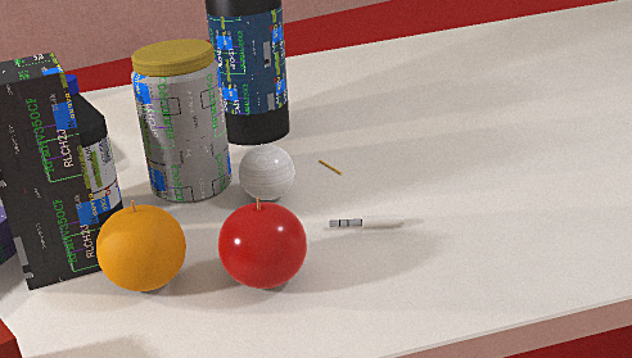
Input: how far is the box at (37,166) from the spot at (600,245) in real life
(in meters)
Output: 0.467 m
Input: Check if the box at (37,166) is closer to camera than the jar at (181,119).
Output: yes
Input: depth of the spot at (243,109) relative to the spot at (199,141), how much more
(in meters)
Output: 0.137 m
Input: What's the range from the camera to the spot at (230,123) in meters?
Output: 0.808 m
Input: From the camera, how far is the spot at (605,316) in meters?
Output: 0.526 m
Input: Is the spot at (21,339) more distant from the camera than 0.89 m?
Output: no
